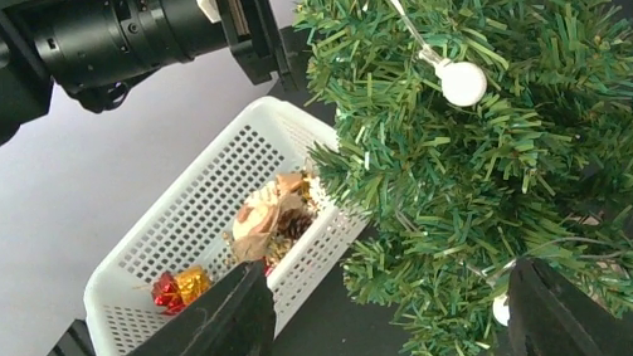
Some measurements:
- How far is the tree near 483,123 in front of your fingers, counting only the direction they point (cm)? Return JSON.
- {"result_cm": 12.1}
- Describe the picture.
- A robot's wrist camera view shows an artificial Christmas tree with string lights beside a white perforated basket holding festive decorations, with black robot parts at the edges.
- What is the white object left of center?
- It is a white plastic basket with small holes in its sides.
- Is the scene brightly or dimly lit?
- The scene is fairly brightly lit.
- Align with the tree near 483,123: left or right? Return JSON.
- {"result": "right"}
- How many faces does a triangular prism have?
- Five faces
